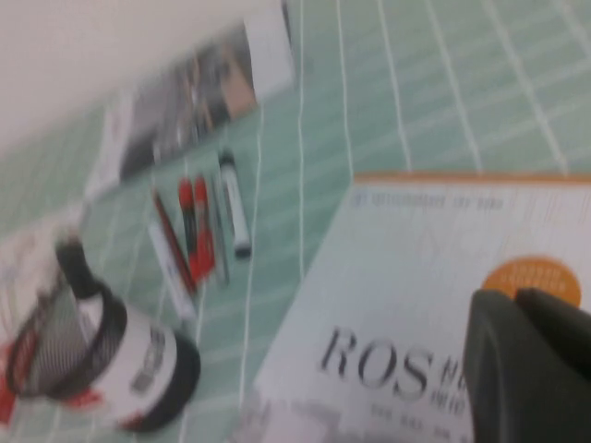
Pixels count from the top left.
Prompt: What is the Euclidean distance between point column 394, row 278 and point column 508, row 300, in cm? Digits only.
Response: 24.3

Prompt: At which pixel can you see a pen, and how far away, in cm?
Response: column 235, row 207, 48.5 cm

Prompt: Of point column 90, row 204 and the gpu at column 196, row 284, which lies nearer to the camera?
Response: Not in this picture.

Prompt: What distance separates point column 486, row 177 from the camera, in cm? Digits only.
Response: 35.5

